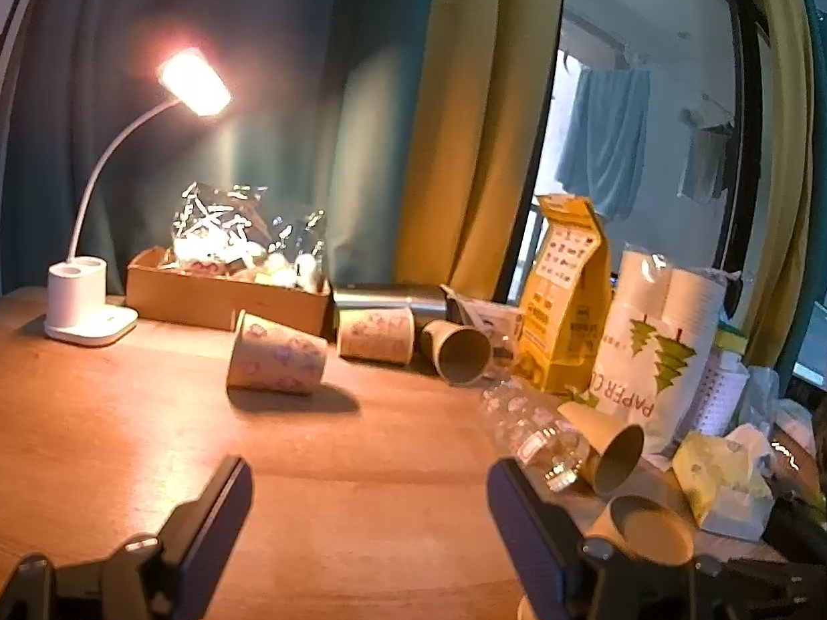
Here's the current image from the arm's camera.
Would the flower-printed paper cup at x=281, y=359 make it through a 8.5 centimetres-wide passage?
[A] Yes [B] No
[A]
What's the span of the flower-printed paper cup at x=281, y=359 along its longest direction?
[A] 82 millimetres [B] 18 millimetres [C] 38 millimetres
[A]
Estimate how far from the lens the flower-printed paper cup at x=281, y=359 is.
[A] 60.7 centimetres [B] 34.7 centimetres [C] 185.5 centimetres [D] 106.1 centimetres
[B]
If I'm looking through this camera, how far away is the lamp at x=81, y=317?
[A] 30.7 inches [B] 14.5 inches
[B]
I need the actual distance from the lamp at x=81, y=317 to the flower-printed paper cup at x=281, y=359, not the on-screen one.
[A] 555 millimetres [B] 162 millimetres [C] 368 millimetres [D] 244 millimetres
[D]
